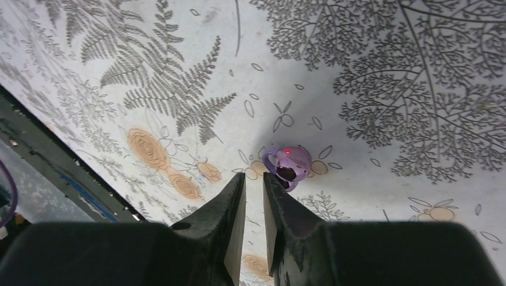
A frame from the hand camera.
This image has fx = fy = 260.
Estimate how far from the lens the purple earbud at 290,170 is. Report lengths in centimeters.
13.4 cm
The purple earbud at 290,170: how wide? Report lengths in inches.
0.8 in
